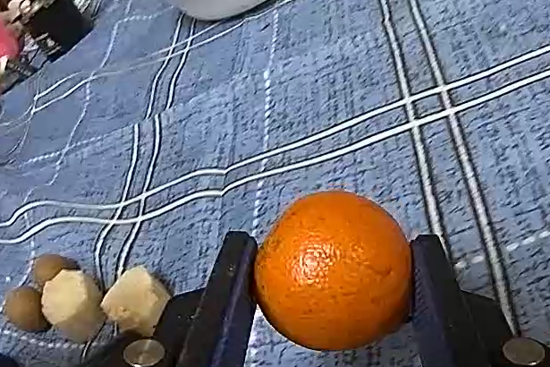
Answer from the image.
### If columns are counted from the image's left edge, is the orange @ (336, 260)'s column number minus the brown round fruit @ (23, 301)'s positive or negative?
positive

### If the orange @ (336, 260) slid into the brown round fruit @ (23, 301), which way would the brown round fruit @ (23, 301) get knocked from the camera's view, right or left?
left

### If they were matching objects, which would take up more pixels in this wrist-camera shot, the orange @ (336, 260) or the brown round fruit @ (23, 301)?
the orange

